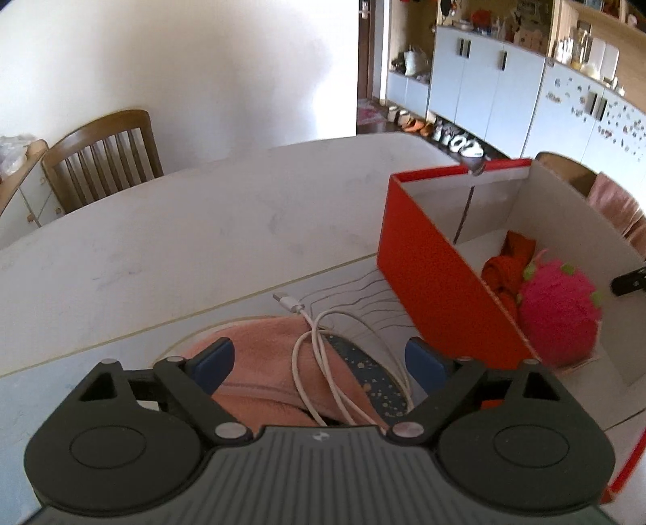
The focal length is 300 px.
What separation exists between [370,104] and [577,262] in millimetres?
2930

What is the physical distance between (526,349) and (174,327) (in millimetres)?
278

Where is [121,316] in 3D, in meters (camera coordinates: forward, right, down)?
(0.264, -0.207, 0.048)

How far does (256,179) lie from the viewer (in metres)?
0.417

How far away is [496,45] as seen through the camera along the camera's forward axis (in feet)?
4.235

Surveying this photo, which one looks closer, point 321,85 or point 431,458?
point 431,458

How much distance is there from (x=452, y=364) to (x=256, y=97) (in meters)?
1.145

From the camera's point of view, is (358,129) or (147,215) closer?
(147,215)

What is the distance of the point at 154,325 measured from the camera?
259mm

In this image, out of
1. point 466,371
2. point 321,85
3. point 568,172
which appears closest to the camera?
point 466,371

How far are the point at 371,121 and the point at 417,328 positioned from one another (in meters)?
2.557

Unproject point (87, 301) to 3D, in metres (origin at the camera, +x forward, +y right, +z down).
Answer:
(0.275, -0.271, 0.037)

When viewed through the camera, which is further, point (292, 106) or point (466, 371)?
point (292, 106)

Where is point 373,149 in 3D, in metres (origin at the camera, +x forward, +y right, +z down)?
(0.479, 0.092, -0.205)

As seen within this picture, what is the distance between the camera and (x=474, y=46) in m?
1.447

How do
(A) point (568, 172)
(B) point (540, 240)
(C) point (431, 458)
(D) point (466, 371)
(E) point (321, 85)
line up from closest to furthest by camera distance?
(C) point (431, 458)
(D) point (466, 371)
(B) point (540, 240)
(A) point (568, 172)
(E) point (321, 85)

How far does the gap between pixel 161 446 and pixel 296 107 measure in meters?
1.233

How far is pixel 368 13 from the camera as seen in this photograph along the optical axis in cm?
203.2

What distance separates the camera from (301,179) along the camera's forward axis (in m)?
0.414

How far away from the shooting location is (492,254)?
0.309 meters

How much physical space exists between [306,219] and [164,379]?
0.296 m

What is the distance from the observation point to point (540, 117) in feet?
4.240

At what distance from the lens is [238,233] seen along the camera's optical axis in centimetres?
34.0
